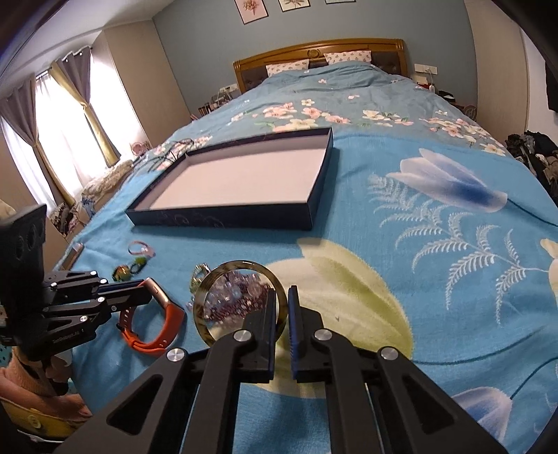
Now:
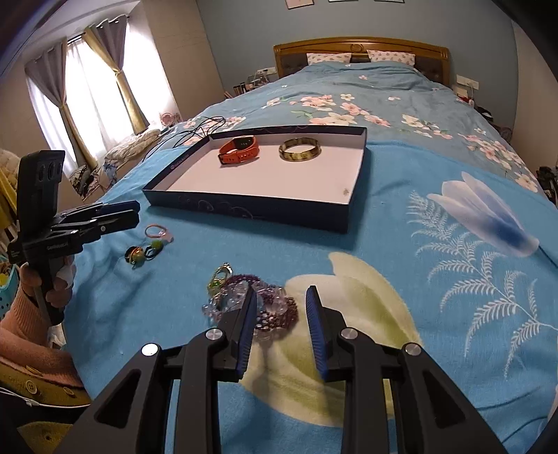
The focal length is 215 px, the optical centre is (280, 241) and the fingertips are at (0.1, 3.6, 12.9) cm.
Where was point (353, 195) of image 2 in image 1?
[313, 189]
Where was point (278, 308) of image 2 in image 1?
[254, 293]
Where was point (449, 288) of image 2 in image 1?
[418, 251]
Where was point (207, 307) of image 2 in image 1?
[190, 304]
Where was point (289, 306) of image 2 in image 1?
[263, 290]
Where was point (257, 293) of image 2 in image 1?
[233, 283]
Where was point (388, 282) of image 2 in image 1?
[356, 255]
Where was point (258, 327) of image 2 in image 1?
[239, 312]
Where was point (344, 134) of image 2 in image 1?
[305, 136]
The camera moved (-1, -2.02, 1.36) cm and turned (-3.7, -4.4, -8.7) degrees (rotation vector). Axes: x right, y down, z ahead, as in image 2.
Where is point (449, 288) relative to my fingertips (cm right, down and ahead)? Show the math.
Same point in image 1: (418, 251)
Lens distortion: too large to triangulate
Depth ≈ 12.3 cm
Right of the camera ≈ 12.8 cm
Down from the camera ≈ 3.6 cm
Offset = (right, down, depth) - fingertips = (12.8, 3.6, 12.3) - (0.1, 3.6, 12.9) = (12.7, 0.0, -0.6) cm
Between the fingers? no
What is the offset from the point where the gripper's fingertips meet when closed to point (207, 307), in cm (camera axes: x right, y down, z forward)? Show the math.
Same point in image 1: (190, 304)
Lens distortion: small
Corrected for the turn = (190, 304) rotated by (3.7, 4.4, 8.7) degrees = (203, 275)
Disparity in y = 275 - 307 = -32 px
Pixels from centre = 275 - 241 = 34 px
Depth = (focal length × move down - pixels from centre × move ahead) / disparity = (215 × (-2.02) - 34 × 1.36) / (-32) = (-434.3 - 46.24) / (-32) = -480.54 / (-32) = 15.0 cm
Right of the camera ≈ -5.5 cm
Down from the camera ≈ 4.9 cm
Offset = (right, down, depth) - fingertips = (-5.5, 4.9, 15.0) - (0.1, 3.6, 12.9) = (-5.6, 1.3, 2.1) cm
Between the fingers? no
